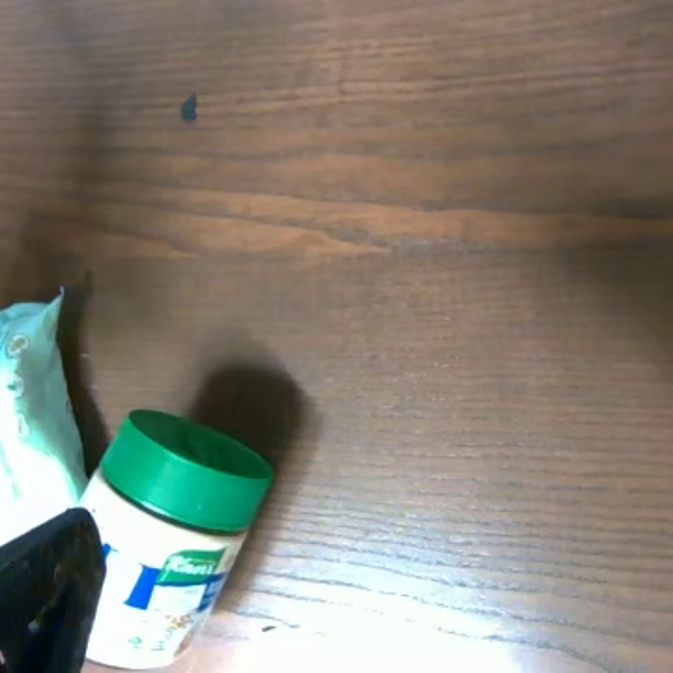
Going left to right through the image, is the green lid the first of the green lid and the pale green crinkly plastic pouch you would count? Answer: no
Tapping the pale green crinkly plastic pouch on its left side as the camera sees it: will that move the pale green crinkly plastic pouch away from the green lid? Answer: no
